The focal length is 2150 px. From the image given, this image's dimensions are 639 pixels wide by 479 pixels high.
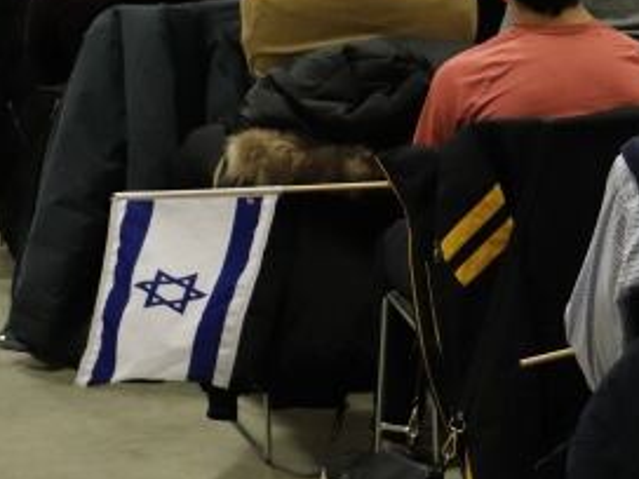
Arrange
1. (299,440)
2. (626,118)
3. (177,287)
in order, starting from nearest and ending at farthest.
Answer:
(626,118)
(177,287)
(299,440)

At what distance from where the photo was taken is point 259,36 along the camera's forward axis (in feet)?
13.1

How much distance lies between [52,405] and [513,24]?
1522mm

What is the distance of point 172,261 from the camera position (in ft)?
11.7

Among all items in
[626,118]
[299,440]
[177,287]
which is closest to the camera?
[626,118]

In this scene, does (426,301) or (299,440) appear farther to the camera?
(299,440)

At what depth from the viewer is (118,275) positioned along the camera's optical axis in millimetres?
3535

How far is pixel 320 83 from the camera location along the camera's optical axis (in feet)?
12.1

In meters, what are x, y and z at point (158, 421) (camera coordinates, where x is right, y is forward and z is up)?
(-0.33, 4.39, -0.37)

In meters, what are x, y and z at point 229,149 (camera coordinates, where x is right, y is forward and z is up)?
(-0.16, 3.72, 0.16)

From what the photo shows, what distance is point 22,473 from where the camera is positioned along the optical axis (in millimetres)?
4075

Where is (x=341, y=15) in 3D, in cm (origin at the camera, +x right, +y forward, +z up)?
(4, 395, 41)

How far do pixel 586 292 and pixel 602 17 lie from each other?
6.13ft

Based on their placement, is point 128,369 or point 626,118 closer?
point 626,118

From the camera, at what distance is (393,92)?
3684 mm

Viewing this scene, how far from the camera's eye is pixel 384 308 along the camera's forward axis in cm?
367

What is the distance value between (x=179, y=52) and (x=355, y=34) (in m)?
0.44

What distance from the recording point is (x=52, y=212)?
13.8 ft

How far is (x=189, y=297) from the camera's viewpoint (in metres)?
3.58

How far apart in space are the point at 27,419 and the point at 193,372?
91 centimetres

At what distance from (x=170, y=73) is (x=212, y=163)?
0.27 m

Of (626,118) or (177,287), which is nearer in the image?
(626,118)

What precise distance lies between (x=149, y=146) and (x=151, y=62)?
0.55 ft
